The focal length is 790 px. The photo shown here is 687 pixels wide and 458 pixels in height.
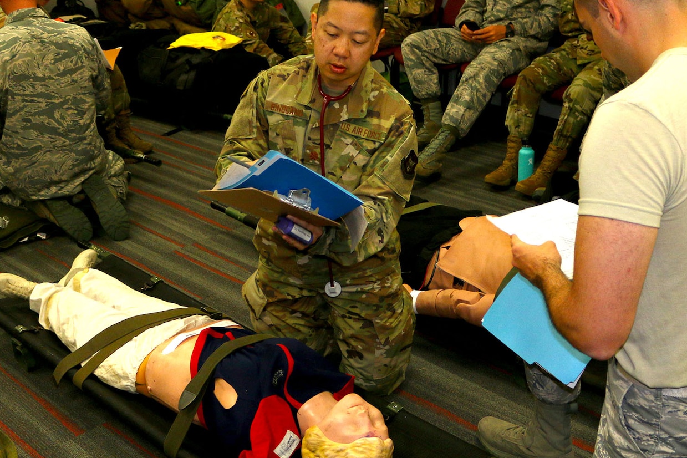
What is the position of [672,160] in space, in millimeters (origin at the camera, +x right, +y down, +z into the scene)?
(555, -116, 1297)

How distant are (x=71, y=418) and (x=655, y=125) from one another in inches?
89.5

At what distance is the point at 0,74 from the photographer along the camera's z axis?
3782 mm

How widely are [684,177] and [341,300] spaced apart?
1.57 m

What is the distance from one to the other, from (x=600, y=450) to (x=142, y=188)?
3651 millimetres

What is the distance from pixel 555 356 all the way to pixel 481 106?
10.5 feet

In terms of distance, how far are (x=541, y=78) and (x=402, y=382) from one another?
2.38m

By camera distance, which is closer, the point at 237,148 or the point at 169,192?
the point at 237,148

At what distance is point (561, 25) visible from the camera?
4730 mm

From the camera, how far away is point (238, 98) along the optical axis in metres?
5.76

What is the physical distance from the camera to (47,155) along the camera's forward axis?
398 centimetres

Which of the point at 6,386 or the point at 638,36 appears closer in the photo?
the point at 638,36

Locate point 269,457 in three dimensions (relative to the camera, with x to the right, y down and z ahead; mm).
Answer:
(-201, 622, 2127)

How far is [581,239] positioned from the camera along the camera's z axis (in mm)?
1361

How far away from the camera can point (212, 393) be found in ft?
7.58

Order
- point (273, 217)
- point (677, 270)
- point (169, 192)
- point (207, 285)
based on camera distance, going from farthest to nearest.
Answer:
point (169, 192)
point (207, 285)
point (273, 217)
point (677, 270)

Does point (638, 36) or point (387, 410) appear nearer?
point (638, 36)

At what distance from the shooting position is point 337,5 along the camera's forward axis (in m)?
2.36

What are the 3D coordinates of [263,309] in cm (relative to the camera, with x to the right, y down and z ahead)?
(-28, 29, 284)

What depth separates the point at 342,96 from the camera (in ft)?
8.37

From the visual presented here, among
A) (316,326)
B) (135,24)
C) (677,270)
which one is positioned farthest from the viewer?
(135,24)

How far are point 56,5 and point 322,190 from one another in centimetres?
634

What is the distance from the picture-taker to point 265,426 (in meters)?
2.17
